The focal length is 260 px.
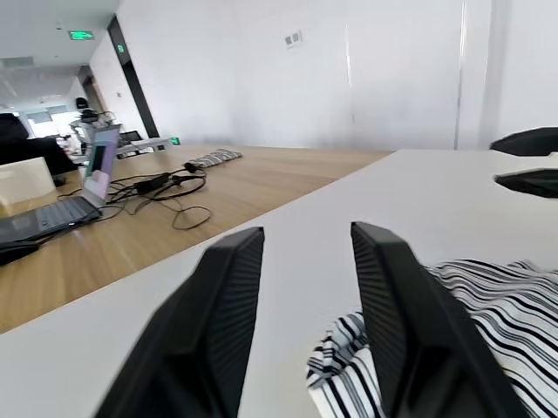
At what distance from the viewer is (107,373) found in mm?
243

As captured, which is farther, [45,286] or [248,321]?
[45,286]

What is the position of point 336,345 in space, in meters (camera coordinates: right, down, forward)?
(0.041, 0.107, 0.228)

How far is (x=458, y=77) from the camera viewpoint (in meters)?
0.89

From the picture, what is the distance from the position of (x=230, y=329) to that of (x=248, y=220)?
1.523ft

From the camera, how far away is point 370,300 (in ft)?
0.25

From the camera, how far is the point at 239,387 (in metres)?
0.07

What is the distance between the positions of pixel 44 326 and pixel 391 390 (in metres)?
0.41

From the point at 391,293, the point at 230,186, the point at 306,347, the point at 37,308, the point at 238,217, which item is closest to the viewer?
the point at 391,293

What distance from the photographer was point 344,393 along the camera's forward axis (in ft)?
0.62

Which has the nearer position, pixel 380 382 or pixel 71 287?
pixel 380 382

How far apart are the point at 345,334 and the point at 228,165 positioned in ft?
2.98

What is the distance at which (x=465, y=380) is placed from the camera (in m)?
0.05

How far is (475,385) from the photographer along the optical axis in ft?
0.15

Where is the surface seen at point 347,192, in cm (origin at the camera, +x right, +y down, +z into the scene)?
(12.9, -6.4, 58.1)

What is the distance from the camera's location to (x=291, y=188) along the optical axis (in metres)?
0.67

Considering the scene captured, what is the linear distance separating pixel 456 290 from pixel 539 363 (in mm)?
87

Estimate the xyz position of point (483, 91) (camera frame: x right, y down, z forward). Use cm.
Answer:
(62.6, -42.2, 84.9)

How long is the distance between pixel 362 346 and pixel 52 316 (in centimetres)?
37.2

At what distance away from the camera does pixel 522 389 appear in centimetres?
18.1

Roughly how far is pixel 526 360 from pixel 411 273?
222mm

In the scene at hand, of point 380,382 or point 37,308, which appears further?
point 37,308

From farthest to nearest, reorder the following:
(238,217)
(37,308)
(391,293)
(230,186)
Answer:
(230,186) > (238,217) > (37,308) > (391,293)
